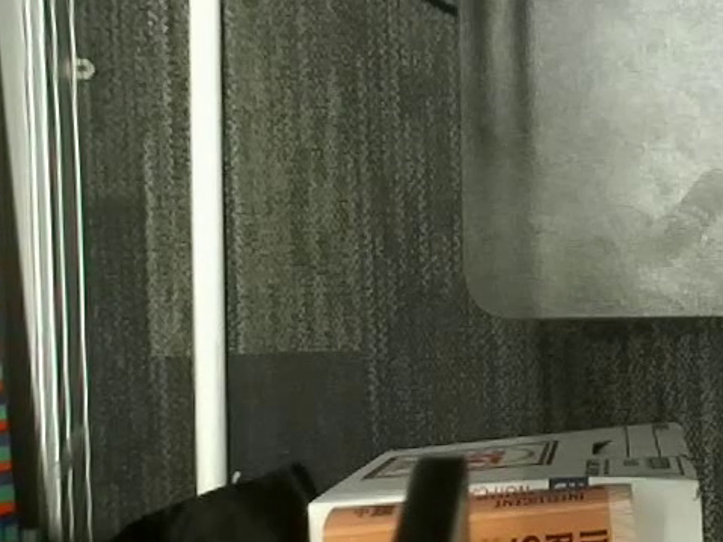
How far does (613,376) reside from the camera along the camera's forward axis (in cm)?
119.5

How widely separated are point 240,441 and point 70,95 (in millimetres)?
446

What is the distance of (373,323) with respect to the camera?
4.153 ft

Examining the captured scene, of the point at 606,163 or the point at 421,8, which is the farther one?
the point at 421,8

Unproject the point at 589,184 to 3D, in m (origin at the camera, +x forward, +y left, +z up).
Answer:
(0.423, -0.088, 0.034)

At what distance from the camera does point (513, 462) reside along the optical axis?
1030 millimetres

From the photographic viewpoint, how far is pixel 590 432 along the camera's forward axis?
1159 millimetres

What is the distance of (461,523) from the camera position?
138 mm

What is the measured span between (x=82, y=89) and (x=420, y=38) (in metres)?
0.403

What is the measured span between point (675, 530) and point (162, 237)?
723 millimetres

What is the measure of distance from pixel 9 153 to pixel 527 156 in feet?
3.361

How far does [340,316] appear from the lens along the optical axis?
1278 mm

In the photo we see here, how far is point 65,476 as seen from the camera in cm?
134.7

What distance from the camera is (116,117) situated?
1368 mm

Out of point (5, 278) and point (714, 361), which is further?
point (5, 278)

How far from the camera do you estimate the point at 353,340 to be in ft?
4.175

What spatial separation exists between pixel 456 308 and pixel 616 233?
820 millimetres

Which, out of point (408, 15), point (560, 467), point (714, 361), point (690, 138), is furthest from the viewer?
point (408, 15)

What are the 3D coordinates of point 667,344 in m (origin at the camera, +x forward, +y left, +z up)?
(1.183, -0.336, -0.080)

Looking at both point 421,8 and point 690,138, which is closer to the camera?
point 690,138

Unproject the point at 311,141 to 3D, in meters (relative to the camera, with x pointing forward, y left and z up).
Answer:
(1.299, 0.052, 0.146)

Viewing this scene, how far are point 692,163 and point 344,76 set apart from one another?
35.73 inches

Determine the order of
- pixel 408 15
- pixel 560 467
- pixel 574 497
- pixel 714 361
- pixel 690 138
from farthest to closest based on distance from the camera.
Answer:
pixel 408 15 → pixel 714 361 → pixel 560 467 → pixel 574 497 → pixel 690 138
